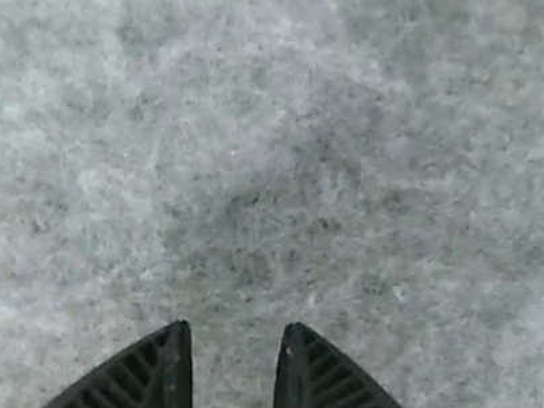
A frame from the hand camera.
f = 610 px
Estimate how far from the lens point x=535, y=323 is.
Approximately 145 mm.
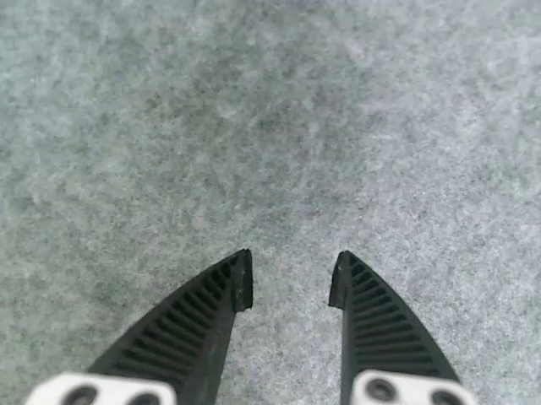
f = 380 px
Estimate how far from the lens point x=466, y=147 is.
Approximately 152 mm.
